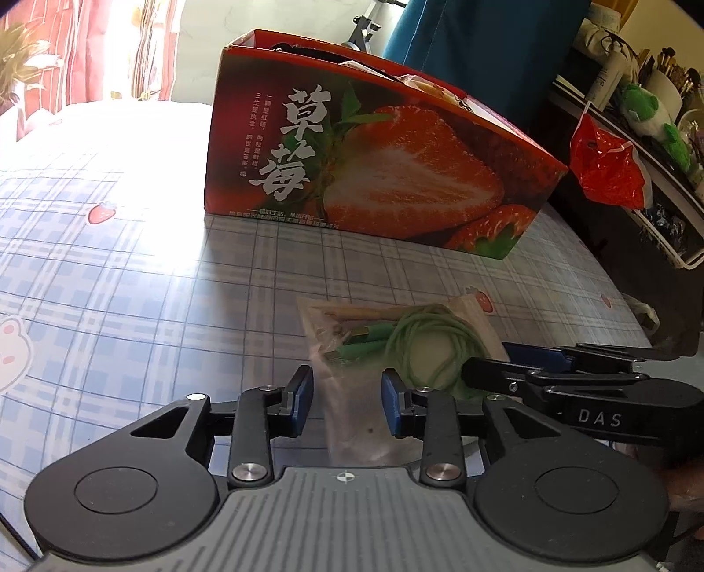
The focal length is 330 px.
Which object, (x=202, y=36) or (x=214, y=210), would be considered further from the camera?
(x=202, y=36)

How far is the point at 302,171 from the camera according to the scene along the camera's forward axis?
220mm

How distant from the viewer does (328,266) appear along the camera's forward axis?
0.238 m

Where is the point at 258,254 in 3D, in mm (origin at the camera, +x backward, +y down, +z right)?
(-224, -30, -62)

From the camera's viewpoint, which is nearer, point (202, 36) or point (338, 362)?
point (338, 362)

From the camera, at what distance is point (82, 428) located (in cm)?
11.0

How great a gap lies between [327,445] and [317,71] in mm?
211

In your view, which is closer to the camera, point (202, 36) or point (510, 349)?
point (510, 349)

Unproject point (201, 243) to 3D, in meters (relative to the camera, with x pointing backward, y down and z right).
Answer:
(-0.213, -0.038, -0.102)

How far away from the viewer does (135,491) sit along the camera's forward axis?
1.83 inches

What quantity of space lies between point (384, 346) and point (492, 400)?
0.109 m

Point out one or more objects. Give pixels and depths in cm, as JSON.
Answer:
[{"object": "checked bed sheet", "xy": [132, 264], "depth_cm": 18.1}, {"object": "strawberry box", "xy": [374, 163], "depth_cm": 22.4}]

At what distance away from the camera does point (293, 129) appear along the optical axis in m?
0.194

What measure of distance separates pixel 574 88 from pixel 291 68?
610 mm

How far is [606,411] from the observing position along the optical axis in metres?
0.105

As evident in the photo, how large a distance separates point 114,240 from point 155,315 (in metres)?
0.078

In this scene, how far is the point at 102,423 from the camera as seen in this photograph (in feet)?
0.383

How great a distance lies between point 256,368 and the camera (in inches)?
6.58
